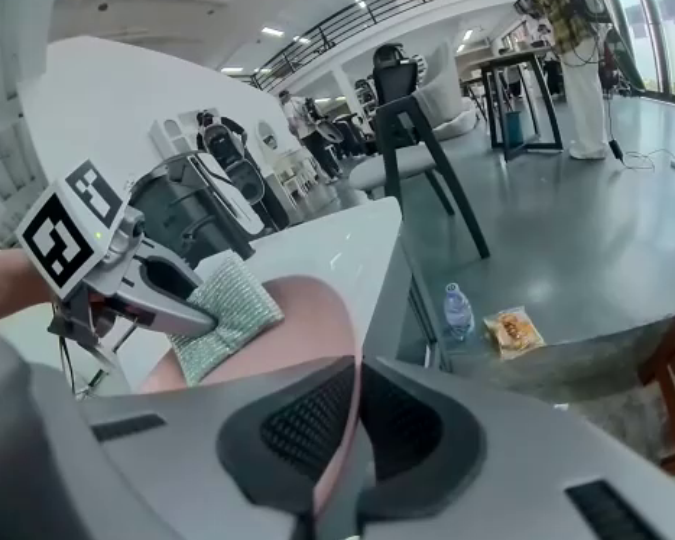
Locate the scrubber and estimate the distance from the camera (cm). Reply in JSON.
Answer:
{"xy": [224, 314], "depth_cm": 21.2}

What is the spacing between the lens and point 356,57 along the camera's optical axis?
3.64 metres

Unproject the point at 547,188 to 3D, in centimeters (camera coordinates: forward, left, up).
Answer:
(81.0, -112.4, 42.4)

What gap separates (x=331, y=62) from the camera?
150.09 inches

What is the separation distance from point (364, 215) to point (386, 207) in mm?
38

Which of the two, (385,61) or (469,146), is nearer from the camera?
(385,61)

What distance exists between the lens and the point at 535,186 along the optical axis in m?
0.87

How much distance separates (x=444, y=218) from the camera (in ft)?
3.53

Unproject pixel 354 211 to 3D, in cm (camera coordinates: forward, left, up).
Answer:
(36.9, -2.9, 10.2)

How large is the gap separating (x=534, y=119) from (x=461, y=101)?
63.34 inches

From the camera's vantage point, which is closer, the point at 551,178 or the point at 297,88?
the point at 551,178

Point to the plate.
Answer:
(301,319)

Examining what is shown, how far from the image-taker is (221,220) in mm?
432

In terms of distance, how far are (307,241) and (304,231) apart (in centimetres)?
4.8

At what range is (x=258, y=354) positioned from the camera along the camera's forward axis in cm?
18.8

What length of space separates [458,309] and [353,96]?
564.8 centimetres

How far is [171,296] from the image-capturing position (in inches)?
7.27

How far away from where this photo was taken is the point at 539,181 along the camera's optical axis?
2.890ft

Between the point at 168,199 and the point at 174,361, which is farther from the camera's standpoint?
the point at 168,199
